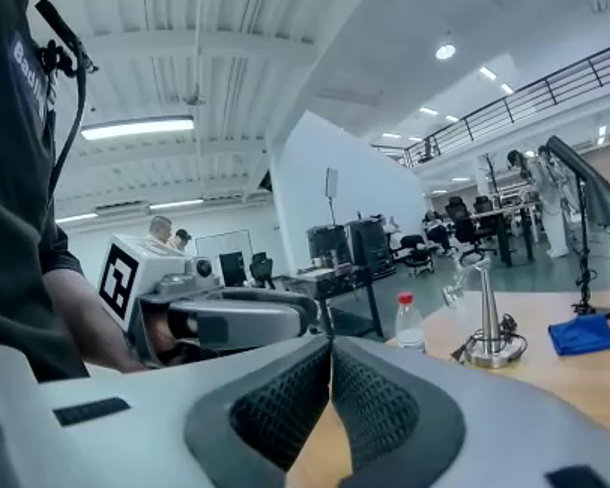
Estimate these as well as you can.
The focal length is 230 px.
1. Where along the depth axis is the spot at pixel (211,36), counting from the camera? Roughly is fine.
1.3m.
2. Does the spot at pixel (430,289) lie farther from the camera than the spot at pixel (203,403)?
Yep.
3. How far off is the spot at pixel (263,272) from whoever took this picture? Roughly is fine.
3.8m.
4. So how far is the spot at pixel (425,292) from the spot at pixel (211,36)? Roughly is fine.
3.2m.
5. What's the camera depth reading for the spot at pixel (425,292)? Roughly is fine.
2.3m.
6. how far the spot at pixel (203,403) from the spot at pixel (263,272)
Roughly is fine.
3.9m.
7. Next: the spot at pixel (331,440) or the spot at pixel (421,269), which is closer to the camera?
The spot at pixel (331,440).
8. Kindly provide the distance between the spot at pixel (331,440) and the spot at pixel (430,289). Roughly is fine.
2.4m.
